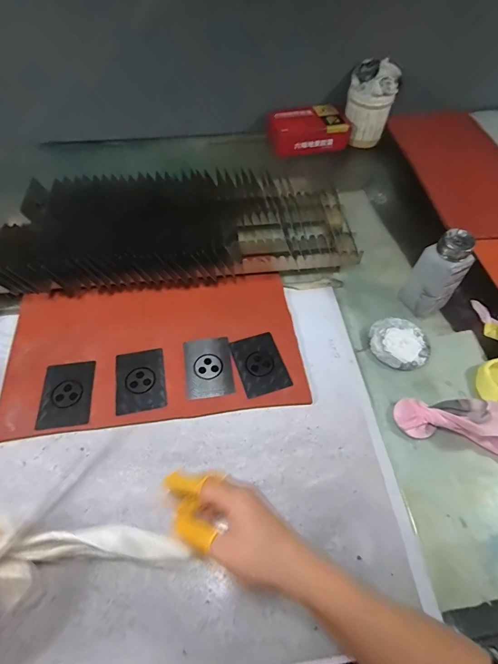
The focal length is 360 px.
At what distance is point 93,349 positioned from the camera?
49.4cm

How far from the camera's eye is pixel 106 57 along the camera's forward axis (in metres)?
0.874

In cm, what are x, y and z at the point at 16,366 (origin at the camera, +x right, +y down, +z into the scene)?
(-31.2, 4.6, 48.3)

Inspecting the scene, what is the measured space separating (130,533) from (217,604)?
0.354 ft

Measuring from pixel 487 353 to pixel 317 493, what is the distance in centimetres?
32.3

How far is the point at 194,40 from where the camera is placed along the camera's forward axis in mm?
950

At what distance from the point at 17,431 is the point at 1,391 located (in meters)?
0.066

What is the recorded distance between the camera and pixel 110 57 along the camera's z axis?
2.888 feet

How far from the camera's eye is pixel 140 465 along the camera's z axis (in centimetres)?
41.6

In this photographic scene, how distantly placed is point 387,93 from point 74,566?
929 millimetres

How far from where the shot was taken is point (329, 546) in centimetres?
37.1

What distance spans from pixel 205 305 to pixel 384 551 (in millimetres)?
373

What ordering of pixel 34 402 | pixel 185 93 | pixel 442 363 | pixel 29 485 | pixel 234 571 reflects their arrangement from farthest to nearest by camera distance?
pixel 185 93 → pixel 442 363 → pixel 34 402 → pixel 29 485 → pixel 234 571

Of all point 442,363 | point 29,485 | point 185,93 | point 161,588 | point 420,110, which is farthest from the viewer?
point 185,93

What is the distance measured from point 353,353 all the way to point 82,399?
36.4cm

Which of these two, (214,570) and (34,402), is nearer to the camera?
(214,570)

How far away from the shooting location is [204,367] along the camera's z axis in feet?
1.559

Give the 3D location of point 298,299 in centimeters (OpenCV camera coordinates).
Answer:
(7.6, -5.0, 55.1)

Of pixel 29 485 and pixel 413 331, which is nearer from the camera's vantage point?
pixel 29 485

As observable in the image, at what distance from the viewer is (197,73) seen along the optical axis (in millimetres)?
1019

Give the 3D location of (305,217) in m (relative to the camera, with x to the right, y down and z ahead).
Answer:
(0.099, -0.199, 0.625)

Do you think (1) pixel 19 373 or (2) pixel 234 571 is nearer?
(2) pixel 234 571

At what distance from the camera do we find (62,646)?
0.324m
